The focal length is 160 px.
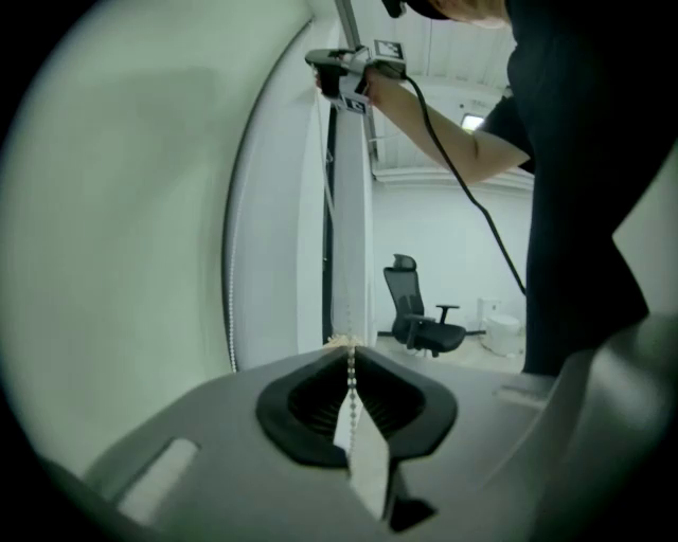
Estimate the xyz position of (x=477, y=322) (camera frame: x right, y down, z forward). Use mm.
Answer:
(2098, 863, 2029)

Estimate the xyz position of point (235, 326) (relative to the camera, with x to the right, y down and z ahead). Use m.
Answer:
(-0.186, 0.100, 0.231)

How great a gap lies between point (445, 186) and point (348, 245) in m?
2.37

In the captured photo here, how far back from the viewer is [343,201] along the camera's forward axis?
105.2 centimetres

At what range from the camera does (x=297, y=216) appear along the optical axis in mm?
214

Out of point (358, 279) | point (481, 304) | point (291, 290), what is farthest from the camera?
point (481, 304)

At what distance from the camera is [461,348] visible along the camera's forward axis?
5.512ft

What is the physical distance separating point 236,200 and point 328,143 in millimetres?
1246

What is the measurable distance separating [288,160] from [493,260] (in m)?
3.04

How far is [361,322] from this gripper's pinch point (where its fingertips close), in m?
0.94

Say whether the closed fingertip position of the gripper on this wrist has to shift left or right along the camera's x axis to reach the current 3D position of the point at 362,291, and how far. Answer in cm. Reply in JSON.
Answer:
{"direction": "right", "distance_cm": 10.5}

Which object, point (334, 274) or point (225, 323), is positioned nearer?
point (225, 323)

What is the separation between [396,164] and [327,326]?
2654 millimetres

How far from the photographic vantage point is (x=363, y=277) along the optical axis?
1001 mm

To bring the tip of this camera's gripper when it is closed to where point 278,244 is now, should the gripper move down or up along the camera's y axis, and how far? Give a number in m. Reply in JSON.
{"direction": "up", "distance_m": 0.088}

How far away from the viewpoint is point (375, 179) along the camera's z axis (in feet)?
8.04

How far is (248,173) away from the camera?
240 mm

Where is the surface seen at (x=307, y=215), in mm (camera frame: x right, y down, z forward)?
(-58, -83, 239)

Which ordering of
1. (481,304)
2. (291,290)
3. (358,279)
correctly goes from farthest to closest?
1. (481,304)
2. (358,279)
3. (291,290)

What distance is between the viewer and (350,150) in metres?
1.06

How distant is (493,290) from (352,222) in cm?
258.8

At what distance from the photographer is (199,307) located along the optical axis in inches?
8.74

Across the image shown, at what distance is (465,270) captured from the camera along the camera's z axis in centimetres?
212.5

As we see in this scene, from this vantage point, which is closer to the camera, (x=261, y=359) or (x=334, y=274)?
(x=261, y=359)

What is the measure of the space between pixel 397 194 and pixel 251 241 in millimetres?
2679

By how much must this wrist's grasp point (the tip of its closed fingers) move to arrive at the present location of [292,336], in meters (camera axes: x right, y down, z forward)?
(-0.081, 0.042, 0.097)

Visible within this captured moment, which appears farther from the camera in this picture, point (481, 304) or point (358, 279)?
point (481, 304)
